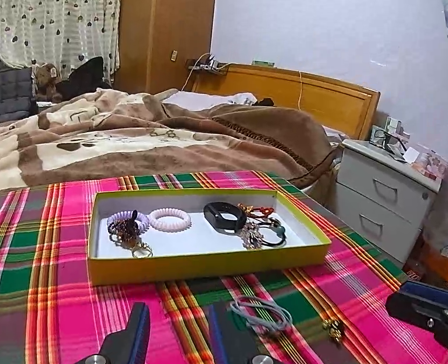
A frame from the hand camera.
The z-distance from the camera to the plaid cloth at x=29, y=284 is 0.206 metres.
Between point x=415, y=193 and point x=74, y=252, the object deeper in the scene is point x=415, y=193.
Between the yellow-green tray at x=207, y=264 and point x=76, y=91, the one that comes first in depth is the yellow-green tray at x=207, y=264.
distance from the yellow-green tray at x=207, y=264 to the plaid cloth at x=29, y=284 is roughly 0.185 metres
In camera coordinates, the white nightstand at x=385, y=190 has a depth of 0.859 metres.
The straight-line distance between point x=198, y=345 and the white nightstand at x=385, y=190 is 0.906 metres.
